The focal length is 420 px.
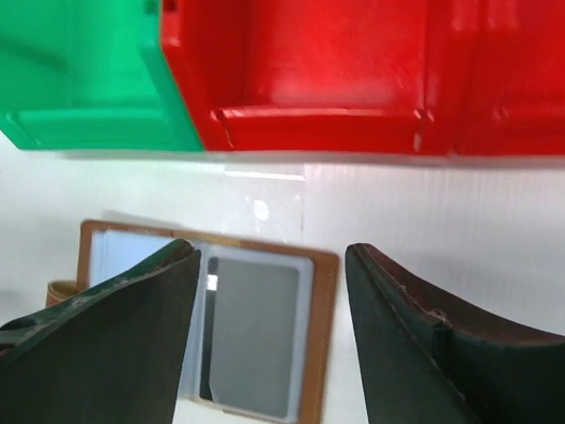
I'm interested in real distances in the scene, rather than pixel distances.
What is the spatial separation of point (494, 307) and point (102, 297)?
19.8 cm

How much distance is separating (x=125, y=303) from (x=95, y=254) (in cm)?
18.2

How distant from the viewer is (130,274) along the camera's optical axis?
0.109 metres

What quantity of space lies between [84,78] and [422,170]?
21.6 centimetres

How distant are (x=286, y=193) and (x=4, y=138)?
203mm

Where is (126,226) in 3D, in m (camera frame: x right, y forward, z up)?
(-0.095, 0.254, -0.009)

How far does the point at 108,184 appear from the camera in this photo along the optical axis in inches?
10.52

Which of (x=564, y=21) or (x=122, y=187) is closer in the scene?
(x=564, y=21)

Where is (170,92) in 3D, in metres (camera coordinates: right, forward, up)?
(-0.052, 0.192, 0.055)

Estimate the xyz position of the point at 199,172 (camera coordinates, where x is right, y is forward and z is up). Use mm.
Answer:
(-50, 252, 24)

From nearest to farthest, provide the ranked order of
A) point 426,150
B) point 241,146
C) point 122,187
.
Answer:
point 426,150 → point 241,146 → point 122,187

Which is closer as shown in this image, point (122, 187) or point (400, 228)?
point (400, 228)

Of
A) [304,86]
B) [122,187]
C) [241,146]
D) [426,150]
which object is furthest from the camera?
[122,187]

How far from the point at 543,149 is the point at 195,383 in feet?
0.722

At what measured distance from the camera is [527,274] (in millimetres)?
214

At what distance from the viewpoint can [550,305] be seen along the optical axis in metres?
0.212

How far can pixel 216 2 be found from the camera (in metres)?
0.198

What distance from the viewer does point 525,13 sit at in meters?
0.207

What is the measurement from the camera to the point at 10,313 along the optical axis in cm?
28.9

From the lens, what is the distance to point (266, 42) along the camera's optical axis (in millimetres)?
237

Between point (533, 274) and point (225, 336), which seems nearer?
point (533, 274)

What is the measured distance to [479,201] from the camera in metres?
0.217

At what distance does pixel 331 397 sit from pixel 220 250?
10.4 centimetres
